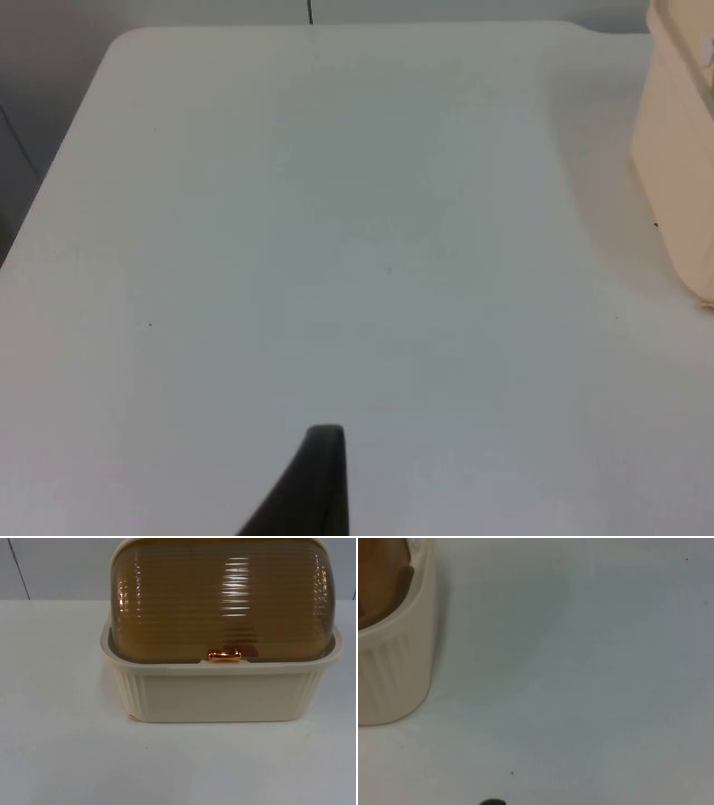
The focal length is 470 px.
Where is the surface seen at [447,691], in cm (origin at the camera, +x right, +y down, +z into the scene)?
(-9.4, 2.1, 49.9)

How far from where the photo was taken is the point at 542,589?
24.49 inches

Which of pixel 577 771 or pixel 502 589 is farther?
pixel 502 589

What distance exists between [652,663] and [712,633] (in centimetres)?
9.1

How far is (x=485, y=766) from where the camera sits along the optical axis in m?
0.434

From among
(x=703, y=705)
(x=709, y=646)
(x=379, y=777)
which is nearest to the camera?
(x=379, y=777)

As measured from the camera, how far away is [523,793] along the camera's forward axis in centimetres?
41.4

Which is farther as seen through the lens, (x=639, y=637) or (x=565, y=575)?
(x=565, y=575)

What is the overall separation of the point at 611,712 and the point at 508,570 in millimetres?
272

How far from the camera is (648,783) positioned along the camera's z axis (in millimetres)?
421

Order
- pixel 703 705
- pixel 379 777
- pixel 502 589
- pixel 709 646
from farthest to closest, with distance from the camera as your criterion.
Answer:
pixel 502 589, pixel 709 646, pixel 703 705, pixel 379 777

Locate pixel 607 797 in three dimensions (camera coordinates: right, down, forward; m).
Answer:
(0.062, 0.111, 0.411)

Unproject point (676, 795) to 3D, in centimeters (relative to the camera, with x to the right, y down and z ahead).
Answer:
(12.3, 10.9, 41.3)

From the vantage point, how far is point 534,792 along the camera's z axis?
0.415m

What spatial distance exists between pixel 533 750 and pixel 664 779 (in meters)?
0.122

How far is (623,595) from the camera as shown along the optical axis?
24.16 inches

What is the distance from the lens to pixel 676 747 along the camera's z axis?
45.0 cm

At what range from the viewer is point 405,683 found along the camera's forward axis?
44.3 centimetres

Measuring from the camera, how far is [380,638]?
0.379 metres

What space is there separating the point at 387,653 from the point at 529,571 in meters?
0.298

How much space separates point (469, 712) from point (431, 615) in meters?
0.105

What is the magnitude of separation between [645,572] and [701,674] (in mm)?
189

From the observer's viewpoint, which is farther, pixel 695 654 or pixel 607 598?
pixel 607 598
